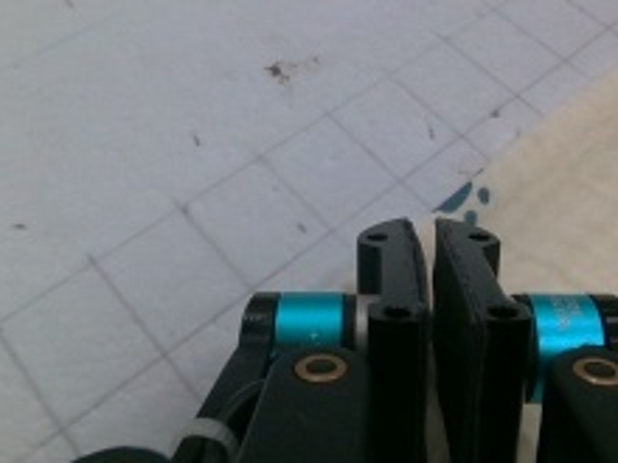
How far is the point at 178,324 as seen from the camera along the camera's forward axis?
115 millimetres

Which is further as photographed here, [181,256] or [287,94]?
[287,94]

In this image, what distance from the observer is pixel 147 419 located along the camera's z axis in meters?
0.105

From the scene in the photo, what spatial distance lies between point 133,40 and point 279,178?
5.4cm

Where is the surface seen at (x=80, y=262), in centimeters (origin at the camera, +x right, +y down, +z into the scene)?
(-4.4, 0.6, 12.1)

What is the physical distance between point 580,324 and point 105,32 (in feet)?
0.427

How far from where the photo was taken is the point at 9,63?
5.83 inches

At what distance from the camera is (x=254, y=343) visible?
8.1 cm

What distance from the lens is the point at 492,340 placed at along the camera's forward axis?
0.071 m

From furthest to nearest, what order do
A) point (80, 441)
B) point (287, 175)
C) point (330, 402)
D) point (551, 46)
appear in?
point (551, 46)
point (287, 175)
point (80, 441)
point (330, 402)

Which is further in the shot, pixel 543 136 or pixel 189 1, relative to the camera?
pixel 189 1

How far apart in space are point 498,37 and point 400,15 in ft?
0.086

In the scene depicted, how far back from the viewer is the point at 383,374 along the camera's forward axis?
2.91 inches

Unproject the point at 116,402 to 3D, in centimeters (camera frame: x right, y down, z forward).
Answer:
(-3.3, 2.9, 10.7)

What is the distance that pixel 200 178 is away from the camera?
0.131 metres

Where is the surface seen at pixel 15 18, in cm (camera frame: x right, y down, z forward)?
(-7.1, -5.2, 15.6)

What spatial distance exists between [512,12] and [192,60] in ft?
0.280

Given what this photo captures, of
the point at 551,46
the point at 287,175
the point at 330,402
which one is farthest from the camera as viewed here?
the point at 551,46

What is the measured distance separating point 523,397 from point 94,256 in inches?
3.34

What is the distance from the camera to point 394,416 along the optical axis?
0.074 meters

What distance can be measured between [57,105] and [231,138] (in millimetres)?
40

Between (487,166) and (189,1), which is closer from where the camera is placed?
(487,166)

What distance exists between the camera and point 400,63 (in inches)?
5.91
